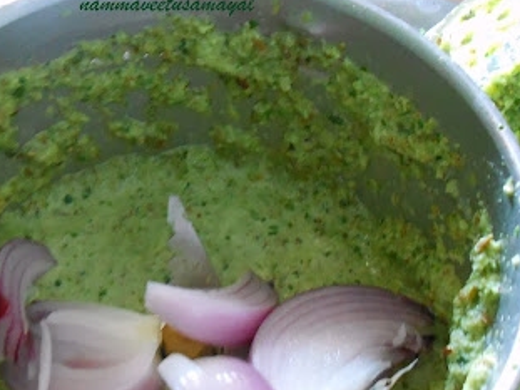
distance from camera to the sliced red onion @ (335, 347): 28.6 cm.
